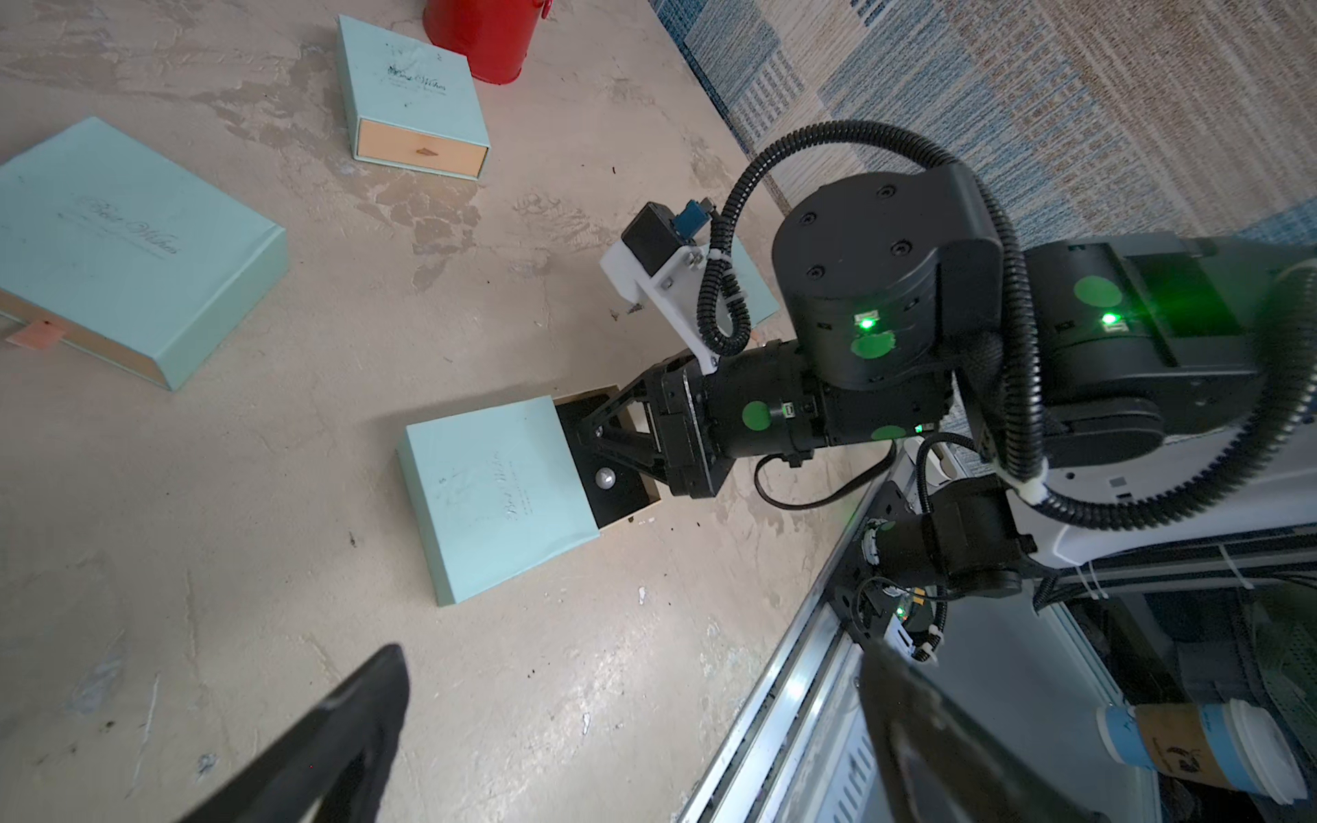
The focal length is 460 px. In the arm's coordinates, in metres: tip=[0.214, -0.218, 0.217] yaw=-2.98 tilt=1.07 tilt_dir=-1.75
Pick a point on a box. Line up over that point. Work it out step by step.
Box: pixel (139, 258)
Spot straight below the gripper: (441, 665)
Offset right in the image ≈ -0.167 m
Offset up in the image ≈ 0.149 m
Image right, in the arm's axes = (cos(yaw), sin(yaw)) = (cos(-2.98), sin(-2.98)) = (-0.987, -0.161)
Image up, in the arm's axes = (-sin(yaw), cos(yaw)) = (0.161, -0.987)
Move = offset right × image right + offset up × image up = -0.167 × (-0.987, -0.161) + 0.149 × (0.161, -0.987) = (0.189, -0.120) m
Goal = tip + move = (0.214, -0.218) + (0.189, -0.120) = (0.403, -0.338) m
Length of the move = √(0.189² + (-0.120)²) = 0.224 m
Lined up before the move (within 0.02 m)? 0.224 ≥ 0.02, so no
